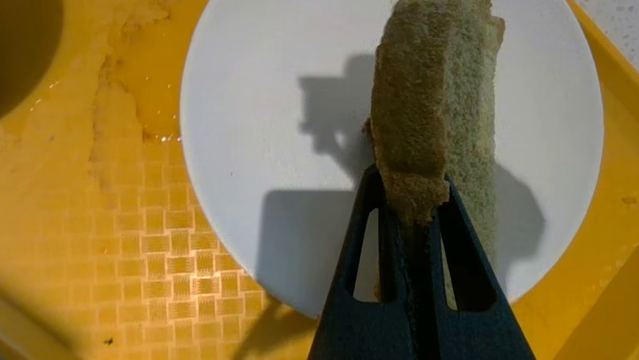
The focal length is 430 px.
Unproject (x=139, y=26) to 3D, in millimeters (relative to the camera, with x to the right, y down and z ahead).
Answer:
(-78, -67, 201)

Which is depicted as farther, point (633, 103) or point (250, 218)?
point (633, 103)

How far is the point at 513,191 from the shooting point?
0.654 feet

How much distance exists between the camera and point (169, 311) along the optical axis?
0.660ft

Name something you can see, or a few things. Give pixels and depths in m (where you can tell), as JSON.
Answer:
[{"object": "white plate", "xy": [266, 87], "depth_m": 0.195}, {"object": "yellow tray", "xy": [64, 189], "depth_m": 0.198}, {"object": "pale green bread", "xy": [435, 87]}]

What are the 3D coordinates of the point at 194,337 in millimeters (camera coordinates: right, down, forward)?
(-56, 72, 202)

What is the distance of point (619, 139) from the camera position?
0.220 metres

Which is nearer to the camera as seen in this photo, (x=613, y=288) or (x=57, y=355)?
(x=57, y=355)

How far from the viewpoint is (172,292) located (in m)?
0.201

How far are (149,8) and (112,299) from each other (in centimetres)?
13.0

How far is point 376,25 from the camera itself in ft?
0.652

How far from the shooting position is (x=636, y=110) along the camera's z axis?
21.7 centimetres

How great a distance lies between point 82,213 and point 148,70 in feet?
0.225

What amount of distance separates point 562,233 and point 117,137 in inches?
8.25

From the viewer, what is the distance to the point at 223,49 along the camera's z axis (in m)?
0.191

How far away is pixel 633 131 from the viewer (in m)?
0.220

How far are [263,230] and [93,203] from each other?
7.5 centimetres
